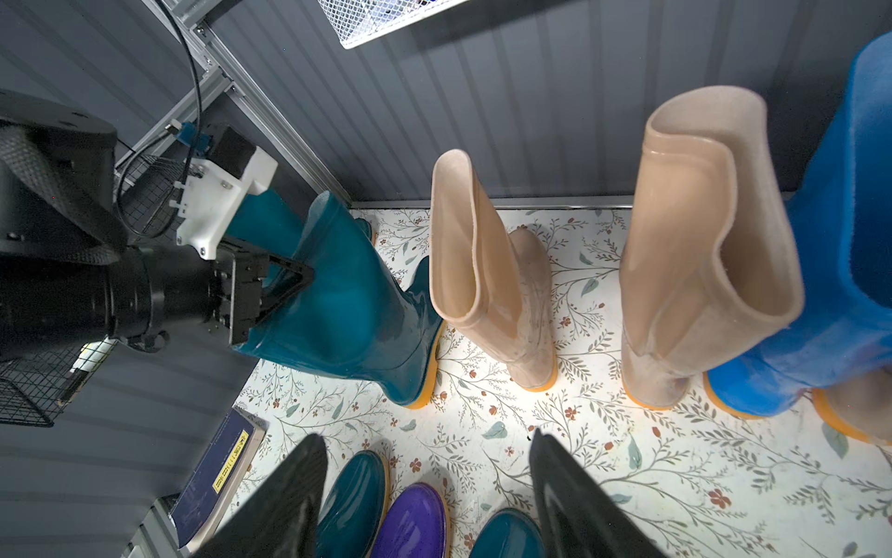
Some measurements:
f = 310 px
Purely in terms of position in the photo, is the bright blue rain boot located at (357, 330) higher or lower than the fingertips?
In the photo, the bright blue rain boot located at (357, 330) appears higher than the fingertips.
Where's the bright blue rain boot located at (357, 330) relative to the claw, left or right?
From what I can see, left.
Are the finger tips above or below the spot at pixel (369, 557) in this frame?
In the frame, the finger tips are above the spot at pixel (369, 557).
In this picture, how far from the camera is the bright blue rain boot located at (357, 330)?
It's roughly 33.0 cm from the lens.
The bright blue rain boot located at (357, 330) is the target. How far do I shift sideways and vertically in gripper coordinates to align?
It's 8.1 cm left and 10.9 cm down.
